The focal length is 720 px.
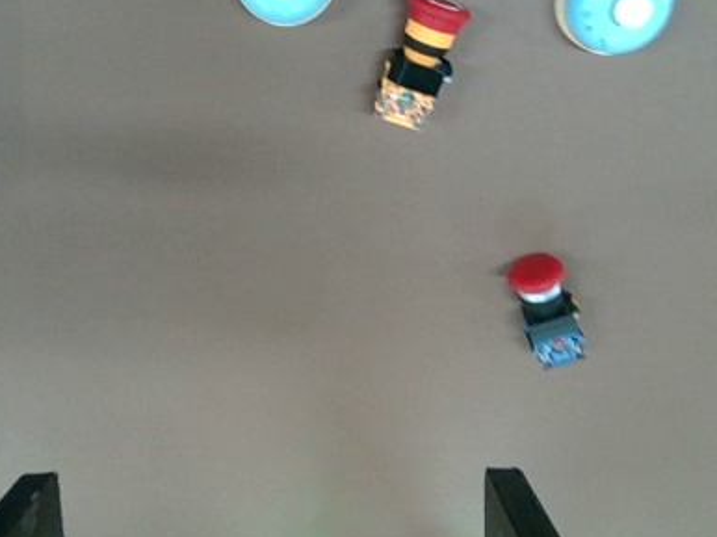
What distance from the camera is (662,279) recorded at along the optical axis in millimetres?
526

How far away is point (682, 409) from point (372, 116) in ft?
1.121

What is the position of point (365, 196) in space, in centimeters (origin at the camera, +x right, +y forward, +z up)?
(0.4, 49.2, 5.0)

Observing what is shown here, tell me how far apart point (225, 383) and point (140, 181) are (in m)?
0.177

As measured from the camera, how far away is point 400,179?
48.7 centimetres

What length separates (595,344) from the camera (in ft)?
1.809

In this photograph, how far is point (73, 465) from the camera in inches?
23.90

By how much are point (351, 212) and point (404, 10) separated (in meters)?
0.140

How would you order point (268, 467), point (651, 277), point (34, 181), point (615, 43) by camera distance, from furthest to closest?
1. point (268, 467)
2. point (651, 277)
3. point (34, 181)
4. point (615, 43)

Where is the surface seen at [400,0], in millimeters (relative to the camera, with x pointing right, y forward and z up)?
(26, 432, 164)

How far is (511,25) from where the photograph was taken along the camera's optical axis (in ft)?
1.445

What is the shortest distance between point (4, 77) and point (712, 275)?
1.659ft

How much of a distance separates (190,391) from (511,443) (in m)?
0.261

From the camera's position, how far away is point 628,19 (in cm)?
40.1

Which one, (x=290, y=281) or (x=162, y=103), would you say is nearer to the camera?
(x=162, y=103)

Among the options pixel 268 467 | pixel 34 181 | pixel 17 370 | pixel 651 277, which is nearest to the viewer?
pixel 34 181

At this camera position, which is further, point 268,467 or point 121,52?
point 268,467

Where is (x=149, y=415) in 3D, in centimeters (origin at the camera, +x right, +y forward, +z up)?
(-16.9, 58.1, -11.9)

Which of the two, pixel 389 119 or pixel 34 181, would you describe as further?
pixel 34 181

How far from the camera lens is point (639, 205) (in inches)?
19.63

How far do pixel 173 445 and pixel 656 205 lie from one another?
415mm

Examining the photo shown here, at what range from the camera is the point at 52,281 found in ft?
1.712

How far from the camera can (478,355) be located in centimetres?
55.6
